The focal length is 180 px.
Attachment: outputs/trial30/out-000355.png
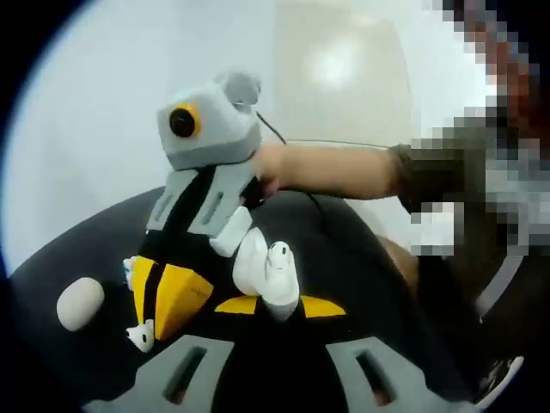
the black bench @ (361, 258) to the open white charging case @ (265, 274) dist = 4 in
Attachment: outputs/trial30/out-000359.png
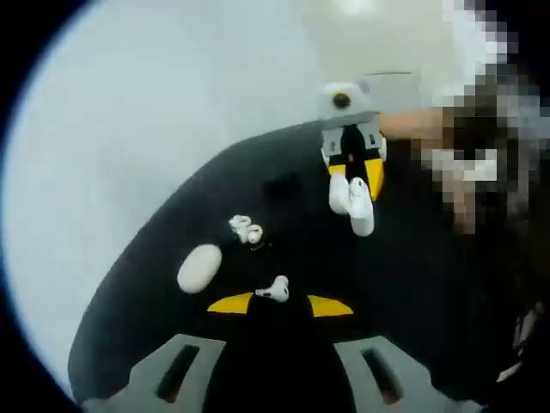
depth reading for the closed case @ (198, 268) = 7 in
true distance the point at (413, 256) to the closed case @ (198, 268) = 8 in
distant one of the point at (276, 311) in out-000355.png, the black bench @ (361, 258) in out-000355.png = the black bench @ (361, 258) in out-000355.png
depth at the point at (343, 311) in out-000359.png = 3 in
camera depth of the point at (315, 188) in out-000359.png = 10 in
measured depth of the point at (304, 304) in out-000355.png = 3 in
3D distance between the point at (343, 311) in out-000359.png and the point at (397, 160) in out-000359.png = 10 in
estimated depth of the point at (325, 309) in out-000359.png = 3 in
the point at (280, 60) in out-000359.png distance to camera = 20 in
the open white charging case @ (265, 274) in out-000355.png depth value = 4 in
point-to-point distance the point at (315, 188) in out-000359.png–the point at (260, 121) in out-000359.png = 24 in
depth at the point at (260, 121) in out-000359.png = 28 in
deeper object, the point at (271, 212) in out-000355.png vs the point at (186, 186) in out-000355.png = the point at (271, 212) in out-000355.png
